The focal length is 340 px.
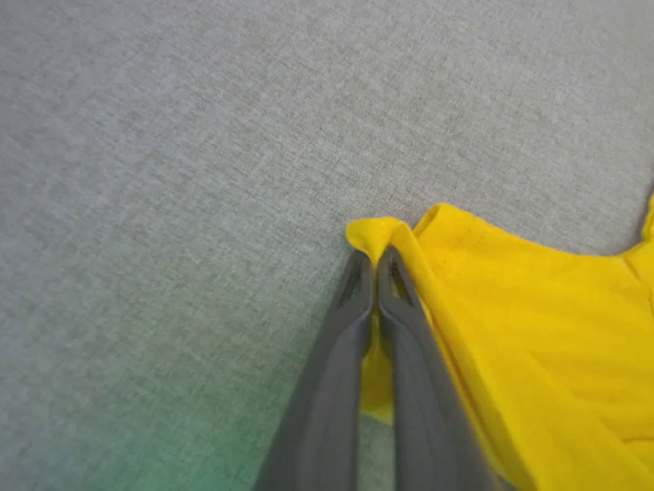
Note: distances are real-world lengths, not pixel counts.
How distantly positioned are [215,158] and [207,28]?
0.051 metres

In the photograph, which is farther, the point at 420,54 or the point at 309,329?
the point at 420,54

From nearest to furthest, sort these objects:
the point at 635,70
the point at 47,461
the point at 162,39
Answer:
the point at 47,461 → the point at 162,39 → the point at 635,70

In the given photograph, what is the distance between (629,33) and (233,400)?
0.793 ft

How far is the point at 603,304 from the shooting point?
104 mm

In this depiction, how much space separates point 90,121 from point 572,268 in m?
0.162

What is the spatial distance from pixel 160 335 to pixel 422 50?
0.428 ft

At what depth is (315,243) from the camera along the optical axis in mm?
99

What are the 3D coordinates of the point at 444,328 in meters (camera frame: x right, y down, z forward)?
(0.034, 0.024, 0.092)

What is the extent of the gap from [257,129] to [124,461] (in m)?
0.096

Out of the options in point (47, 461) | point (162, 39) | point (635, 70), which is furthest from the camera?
point (635, 70)

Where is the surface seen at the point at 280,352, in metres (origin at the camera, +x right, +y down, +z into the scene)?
(-0.012, 0.029, 0.093)

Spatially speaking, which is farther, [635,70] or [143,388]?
[635,70]

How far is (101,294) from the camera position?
93 mm

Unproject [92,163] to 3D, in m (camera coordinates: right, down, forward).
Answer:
(-0.067, -0.024, 0.100)

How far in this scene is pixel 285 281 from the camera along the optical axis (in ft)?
0.316

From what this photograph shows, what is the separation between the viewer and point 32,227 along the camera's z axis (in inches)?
3.75

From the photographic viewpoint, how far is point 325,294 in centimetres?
9.6

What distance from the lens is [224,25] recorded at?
0.117m

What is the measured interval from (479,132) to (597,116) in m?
0.060

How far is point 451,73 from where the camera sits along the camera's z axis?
12.0 cm

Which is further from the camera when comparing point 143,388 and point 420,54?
point 420,54

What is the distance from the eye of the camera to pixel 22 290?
9.2 centimetres
